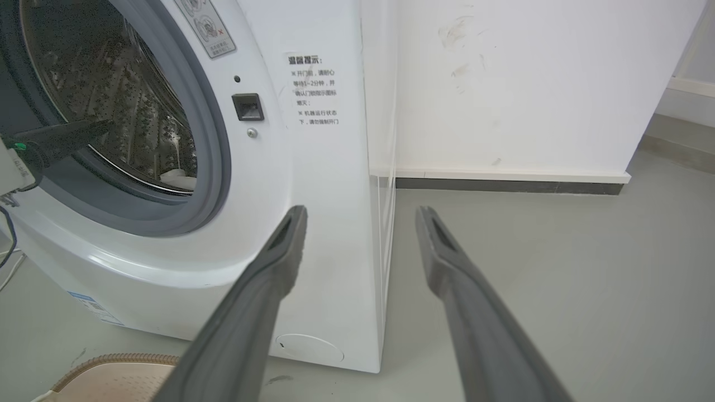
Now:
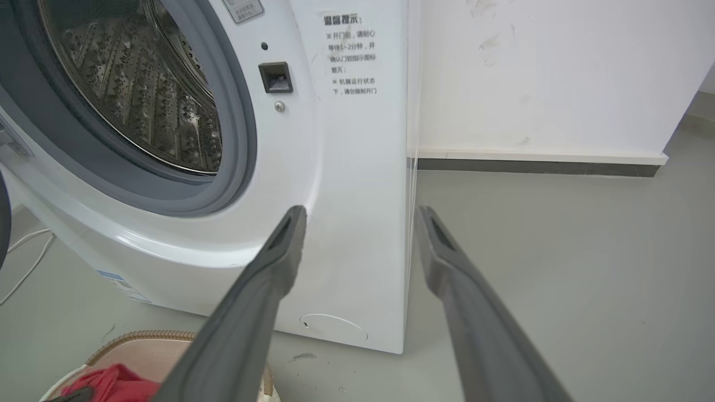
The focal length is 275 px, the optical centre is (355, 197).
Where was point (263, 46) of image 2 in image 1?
[236, 78]
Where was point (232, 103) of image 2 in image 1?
[206, 129]
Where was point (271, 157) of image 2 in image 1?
[245, 179]
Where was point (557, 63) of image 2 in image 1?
[523, 90]
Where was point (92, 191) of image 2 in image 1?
[66, 211]
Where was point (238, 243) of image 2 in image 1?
[214, 262]
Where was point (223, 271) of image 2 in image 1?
[199, 291]
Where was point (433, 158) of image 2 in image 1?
[411, 178]
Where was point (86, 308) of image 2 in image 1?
[55, 331]
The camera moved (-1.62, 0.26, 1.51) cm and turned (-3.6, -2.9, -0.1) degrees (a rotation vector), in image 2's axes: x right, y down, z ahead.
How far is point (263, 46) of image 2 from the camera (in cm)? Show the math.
Match in image 1: (236, 78)
Lens distortion: small
Without the rotation = (236, 78) rotated by (3.6, 2.9, 0.1) degrees = (249, 59)
Parallax in x = 249 - 263 = -14 px
Pixels from centre = 249 - 355 = -106 px
Depth = (focal length × move right - pixels from centre × move ahead) / parallax = (275 × (-1.62) - (-106) × 1.51) / (-14) = (-445.5 - (-160.06)) / (-14) = -285.44 / (-14) = 20.4 cm
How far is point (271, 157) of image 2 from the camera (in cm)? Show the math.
Match in image 1: (245, 179)
Lens distortion: small
Without the rotation = (245, 179) rotated by (3.6, 2.9, 0.1) degrees = (260, 162)
Parallax in x = 260 - 271 = -11 px
Pixels from centre = 260 - 355 = -95 px
Depth = (focal length × move right - pixels from centre × move ahead) / parallax = (275 × (-1.62) - (-95) × 1.51) / (-11) = (-445.5 - (-143.45)) / (-11) = -302.05 / (-11) = 27.5 cm
